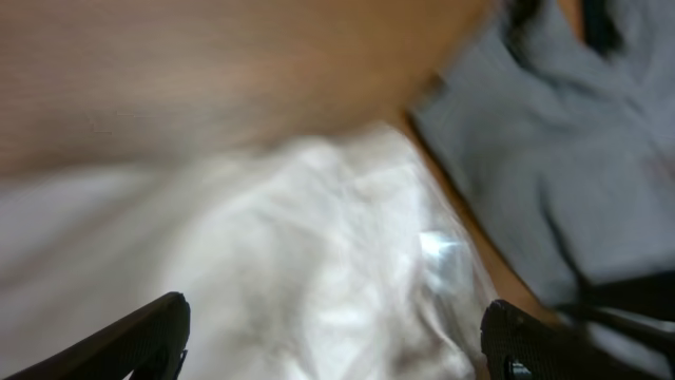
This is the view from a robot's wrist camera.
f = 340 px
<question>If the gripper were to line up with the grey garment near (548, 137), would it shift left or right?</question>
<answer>Right.</answer>
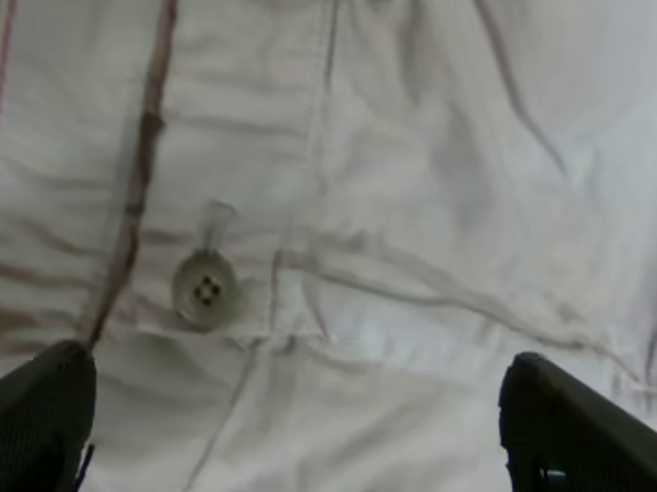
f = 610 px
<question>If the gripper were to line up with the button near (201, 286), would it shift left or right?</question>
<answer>Left.</answer>
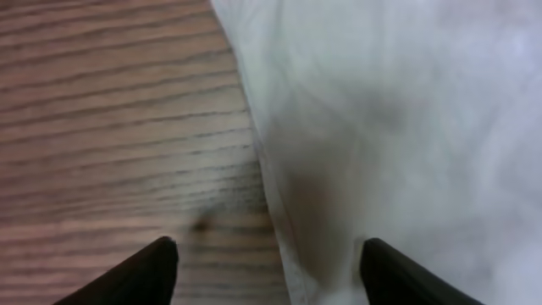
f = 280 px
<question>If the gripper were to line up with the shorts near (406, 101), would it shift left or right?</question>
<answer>Right.</answer>
